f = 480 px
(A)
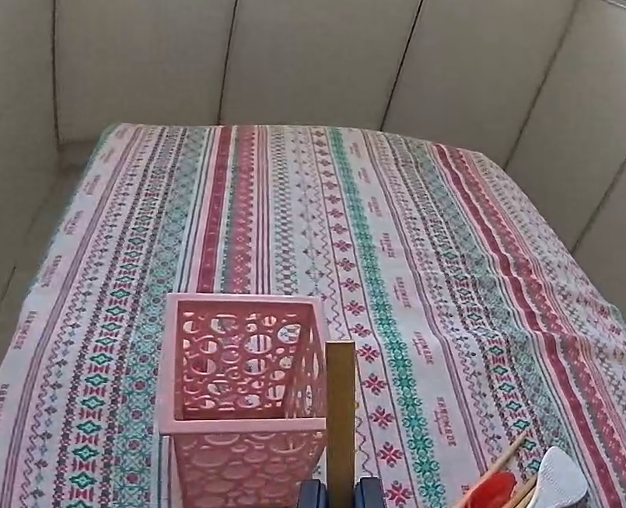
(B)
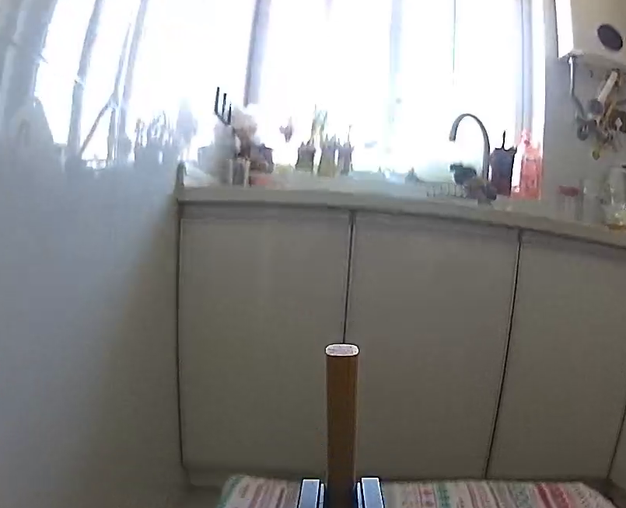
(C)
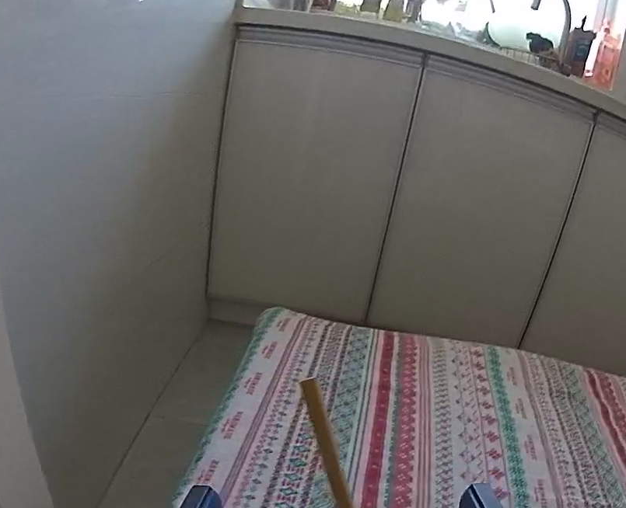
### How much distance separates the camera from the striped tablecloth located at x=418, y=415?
~48.5 cm.

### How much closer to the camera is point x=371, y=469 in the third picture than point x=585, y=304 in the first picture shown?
9.1 cm.

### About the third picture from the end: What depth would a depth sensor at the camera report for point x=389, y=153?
~66.7 cm.

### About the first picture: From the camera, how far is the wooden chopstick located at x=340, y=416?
~10.2 cm.

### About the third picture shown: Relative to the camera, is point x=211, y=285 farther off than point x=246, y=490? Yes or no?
Yes.

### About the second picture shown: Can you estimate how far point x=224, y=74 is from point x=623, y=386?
~149.5 cm.

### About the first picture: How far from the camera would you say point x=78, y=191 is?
~47.0 cm.

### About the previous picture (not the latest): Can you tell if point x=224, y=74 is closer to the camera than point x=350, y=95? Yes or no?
Yes.

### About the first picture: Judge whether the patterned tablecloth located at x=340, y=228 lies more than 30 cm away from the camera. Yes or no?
Yes.

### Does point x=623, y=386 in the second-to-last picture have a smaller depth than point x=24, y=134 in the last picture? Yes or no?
No.

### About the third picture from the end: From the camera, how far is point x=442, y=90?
~115.7 cm.

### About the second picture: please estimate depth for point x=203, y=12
~112.9 cm.

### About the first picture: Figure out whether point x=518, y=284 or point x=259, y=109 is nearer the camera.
Point x=518, y=284.

